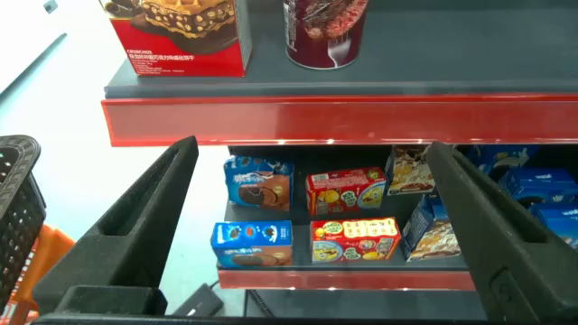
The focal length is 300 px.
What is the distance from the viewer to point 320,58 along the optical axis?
0.24m

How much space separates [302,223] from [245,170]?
16.0 cm

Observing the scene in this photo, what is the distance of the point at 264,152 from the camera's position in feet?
2.11

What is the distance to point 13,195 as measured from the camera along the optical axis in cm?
25.4

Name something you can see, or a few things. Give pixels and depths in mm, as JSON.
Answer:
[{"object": "biscuit packs", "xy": [356, 239], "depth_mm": 473}]

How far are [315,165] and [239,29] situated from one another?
1.422 feet

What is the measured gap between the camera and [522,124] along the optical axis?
23.4 cm

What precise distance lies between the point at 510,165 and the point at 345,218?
1.060ft

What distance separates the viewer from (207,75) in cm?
24.5

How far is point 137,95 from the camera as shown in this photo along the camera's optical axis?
23.9 centimetres

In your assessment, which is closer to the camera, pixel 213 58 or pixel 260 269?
pixel 213 58

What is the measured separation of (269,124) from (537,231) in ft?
0.62

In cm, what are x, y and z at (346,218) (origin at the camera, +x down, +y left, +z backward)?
(10.2, -11.5, -58.7)

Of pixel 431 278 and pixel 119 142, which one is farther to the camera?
pixel 431 278

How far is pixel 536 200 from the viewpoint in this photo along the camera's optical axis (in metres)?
0.50

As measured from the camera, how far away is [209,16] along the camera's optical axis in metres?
0.21

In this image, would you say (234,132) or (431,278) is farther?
(431,278)

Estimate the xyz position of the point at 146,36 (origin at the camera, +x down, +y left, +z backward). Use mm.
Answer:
(-99, 108, -222)
